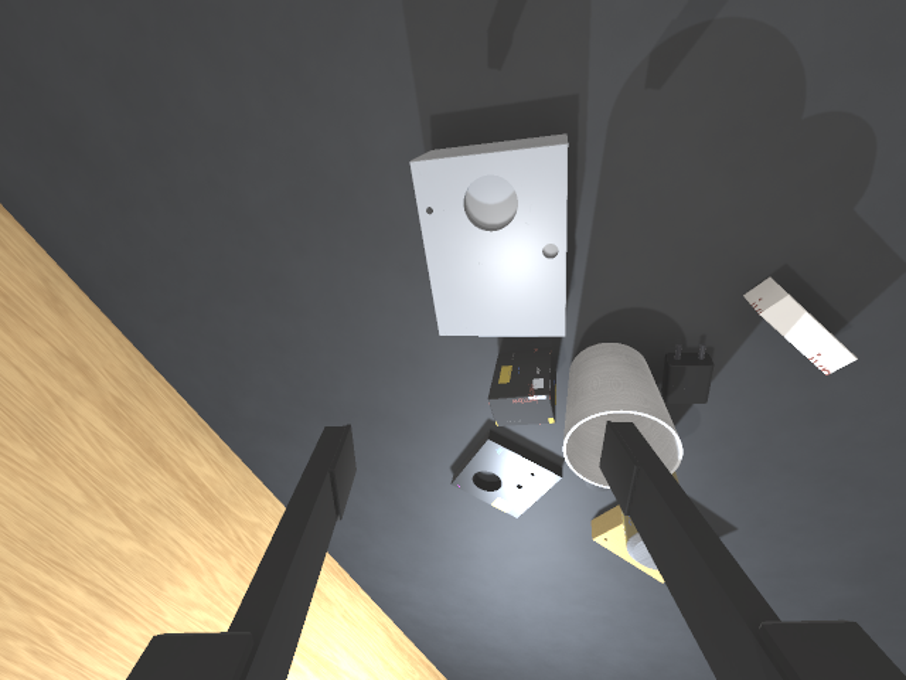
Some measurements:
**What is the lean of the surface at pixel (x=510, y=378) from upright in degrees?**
~0°

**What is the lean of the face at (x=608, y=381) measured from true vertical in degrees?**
~4°

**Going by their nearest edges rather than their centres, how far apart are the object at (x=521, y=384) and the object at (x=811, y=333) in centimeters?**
~16.4 cm

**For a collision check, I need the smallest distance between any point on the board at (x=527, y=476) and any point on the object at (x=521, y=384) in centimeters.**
~8.0 cm

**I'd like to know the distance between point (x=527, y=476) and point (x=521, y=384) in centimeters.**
~17.8 cm

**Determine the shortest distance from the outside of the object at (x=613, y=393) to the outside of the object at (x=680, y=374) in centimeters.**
~1.1 cm

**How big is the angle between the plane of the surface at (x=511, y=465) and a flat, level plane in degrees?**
~0°

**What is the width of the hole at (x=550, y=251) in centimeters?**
~1.1 cm

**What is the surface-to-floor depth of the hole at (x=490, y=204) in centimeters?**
~0.8 cm

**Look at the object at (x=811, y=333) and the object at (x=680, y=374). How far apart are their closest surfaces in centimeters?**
~4.6 cm

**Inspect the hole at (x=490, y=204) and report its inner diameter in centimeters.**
~3.9 cm

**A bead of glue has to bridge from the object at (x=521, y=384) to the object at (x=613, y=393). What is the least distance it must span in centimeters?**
~0.8 cm

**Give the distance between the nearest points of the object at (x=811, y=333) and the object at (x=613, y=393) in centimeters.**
~9.1 cm

